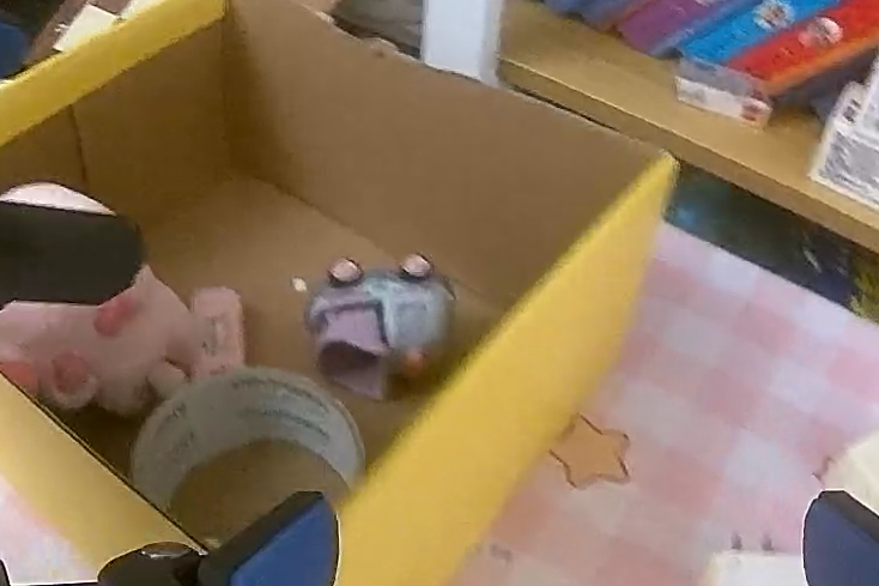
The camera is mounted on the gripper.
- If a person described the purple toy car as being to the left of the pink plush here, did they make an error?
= yes
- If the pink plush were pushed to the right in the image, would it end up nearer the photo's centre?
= yes
